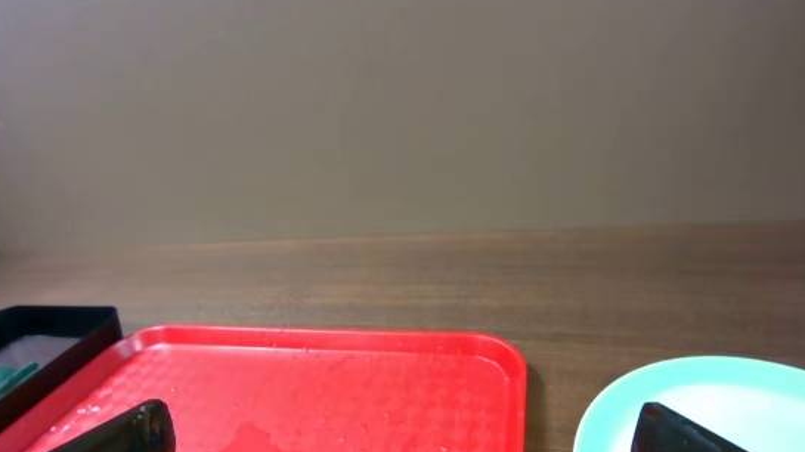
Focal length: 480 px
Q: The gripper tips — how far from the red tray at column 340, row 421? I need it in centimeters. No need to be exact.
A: around 28 centimeters
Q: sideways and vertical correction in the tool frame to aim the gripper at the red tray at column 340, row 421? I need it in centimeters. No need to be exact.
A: 5 centimeters to the left; 19 centimeters down
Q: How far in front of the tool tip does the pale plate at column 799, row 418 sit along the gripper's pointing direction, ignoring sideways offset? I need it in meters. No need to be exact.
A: around 0.15 meters
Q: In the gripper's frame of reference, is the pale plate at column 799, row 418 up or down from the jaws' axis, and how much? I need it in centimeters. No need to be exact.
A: 14 centimeters down
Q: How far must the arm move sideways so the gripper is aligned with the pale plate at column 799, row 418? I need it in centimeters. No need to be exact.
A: 24 centimeters to the right
